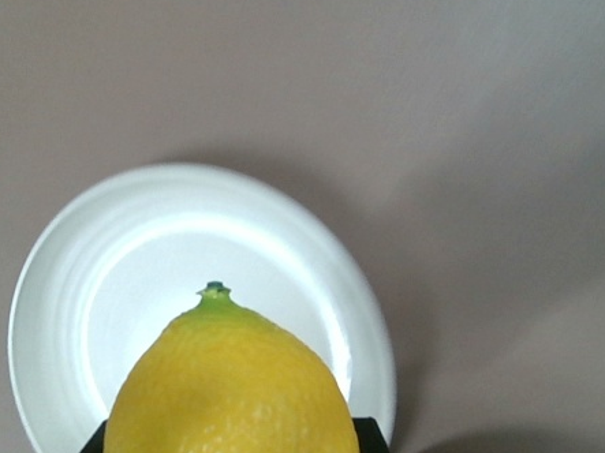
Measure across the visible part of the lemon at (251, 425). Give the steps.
Actual size ≈ 6.2 cm
Edges: (107, 425), (351, 425)
Apparent size = 351 - 107 = 244 px
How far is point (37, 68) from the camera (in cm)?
28.5
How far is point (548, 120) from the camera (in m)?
0.218
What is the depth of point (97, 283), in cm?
27.6
